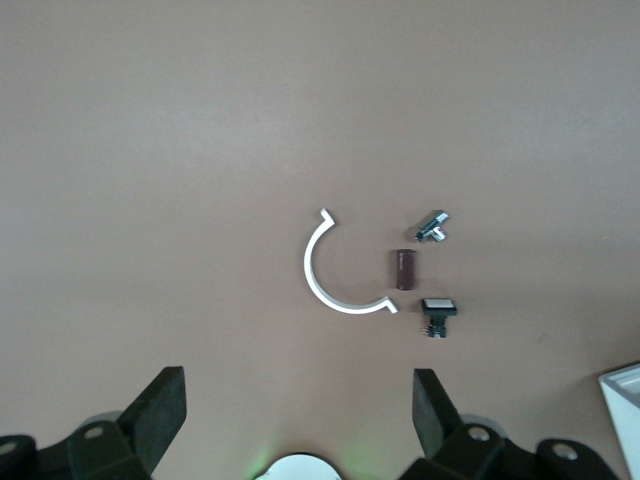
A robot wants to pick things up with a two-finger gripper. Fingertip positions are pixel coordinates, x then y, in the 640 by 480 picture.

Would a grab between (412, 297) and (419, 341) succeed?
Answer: No

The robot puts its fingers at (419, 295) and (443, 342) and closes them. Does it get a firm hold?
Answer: Yes

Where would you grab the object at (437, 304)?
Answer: [[415, 316], [461, 310]]

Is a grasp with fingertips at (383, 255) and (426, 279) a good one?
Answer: Yes

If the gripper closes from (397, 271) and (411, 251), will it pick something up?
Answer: No

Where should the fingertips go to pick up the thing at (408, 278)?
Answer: [[390, 268], [418, 268]]

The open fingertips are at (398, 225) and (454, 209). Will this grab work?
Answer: No

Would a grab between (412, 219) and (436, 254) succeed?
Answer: Yes

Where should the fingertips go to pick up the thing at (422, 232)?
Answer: [[421, 216], [446, 242]]

